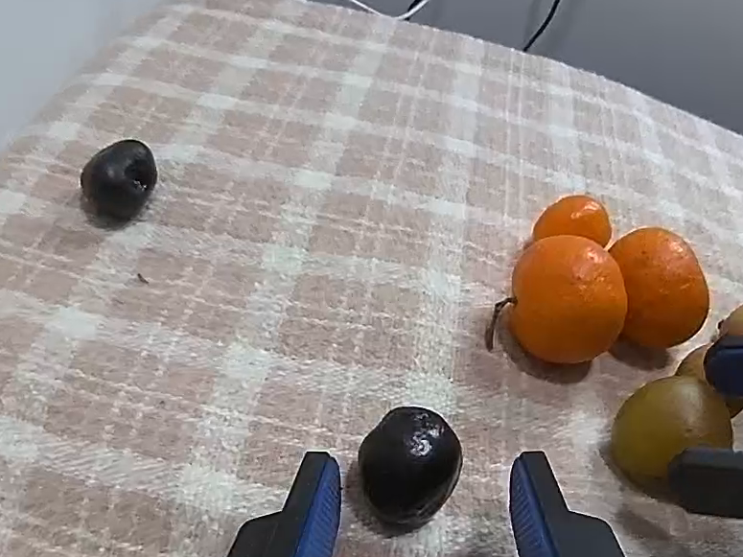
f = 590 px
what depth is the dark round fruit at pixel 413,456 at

4.6 in

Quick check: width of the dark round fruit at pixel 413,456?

0.9 in

